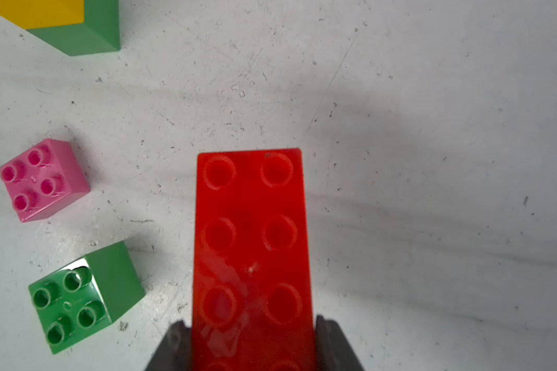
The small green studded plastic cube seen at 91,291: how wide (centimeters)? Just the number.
3.1
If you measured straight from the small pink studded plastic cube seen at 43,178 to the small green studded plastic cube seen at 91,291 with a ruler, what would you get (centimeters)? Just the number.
6.2
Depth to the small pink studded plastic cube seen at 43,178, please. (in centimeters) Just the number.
18.1
